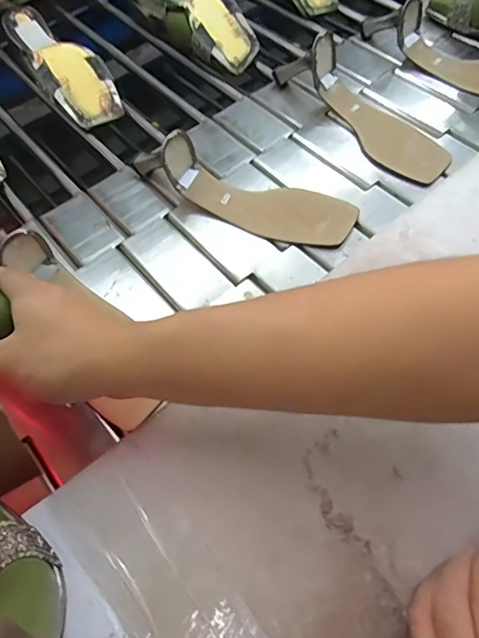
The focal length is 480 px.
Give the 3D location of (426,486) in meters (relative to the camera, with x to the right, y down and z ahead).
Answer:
(0.126, 0.113, 0.324)

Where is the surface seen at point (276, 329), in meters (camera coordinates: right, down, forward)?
(0.020, 0.006, 0.260)

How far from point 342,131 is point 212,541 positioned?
0.489 m

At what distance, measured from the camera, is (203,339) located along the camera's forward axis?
26.8cm

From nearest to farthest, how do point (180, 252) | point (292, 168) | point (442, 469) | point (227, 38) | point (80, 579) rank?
1. point (80, 579)
2. point (442, 469)
3. point (180, 252)
4. point (292, 168)
5. point (227, 38)

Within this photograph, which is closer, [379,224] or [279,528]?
[279,528]

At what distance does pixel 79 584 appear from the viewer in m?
0.295

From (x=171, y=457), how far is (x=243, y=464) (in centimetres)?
5.2

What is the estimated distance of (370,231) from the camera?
0.509 meters

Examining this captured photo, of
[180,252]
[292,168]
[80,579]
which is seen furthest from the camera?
[292,168]

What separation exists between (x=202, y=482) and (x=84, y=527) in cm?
8.2

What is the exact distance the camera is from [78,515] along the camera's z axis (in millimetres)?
317

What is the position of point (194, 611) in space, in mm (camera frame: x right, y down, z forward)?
(-28, 179, 289)

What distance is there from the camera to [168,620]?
0.287m

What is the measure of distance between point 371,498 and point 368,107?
0.483 meters

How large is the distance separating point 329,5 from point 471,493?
2.345ft

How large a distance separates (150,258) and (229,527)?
288 mm

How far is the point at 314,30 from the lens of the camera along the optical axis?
0.729 m

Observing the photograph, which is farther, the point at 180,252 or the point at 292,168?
the point at 292,168

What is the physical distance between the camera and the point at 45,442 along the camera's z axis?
0.454 meters

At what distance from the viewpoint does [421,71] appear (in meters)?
0.641

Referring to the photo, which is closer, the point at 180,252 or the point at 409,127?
the point at 180,252

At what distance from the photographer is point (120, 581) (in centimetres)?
29.8
